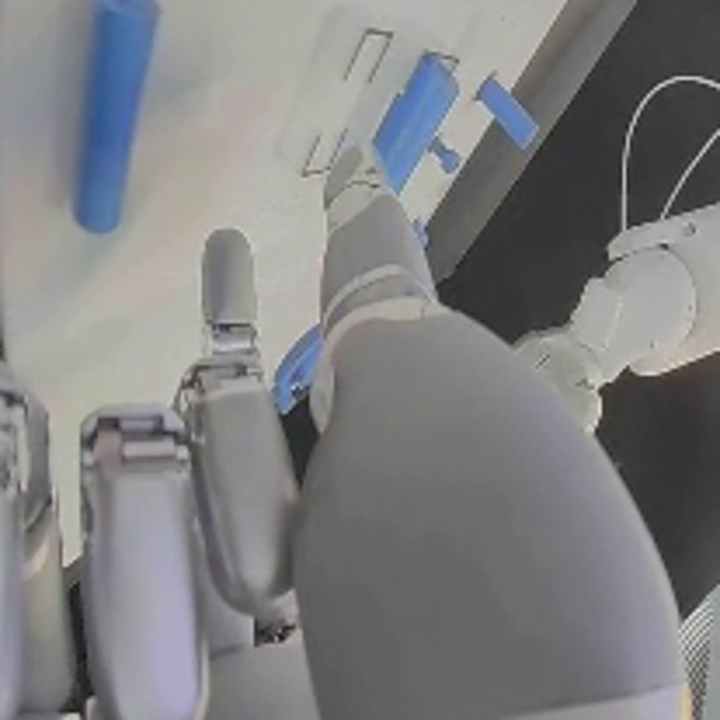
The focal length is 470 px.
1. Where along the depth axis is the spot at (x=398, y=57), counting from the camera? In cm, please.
About 19.9 cm.
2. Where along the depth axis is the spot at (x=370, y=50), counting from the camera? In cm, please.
About 17.7 cm.
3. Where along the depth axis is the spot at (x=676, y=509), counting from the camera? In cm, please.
About 97.2 cm.
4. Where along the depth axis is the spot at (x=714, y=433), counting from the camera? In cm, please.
About 88.7 cm.
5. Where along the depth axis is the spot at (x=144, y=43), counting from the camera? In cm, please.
About 8.3 cm.
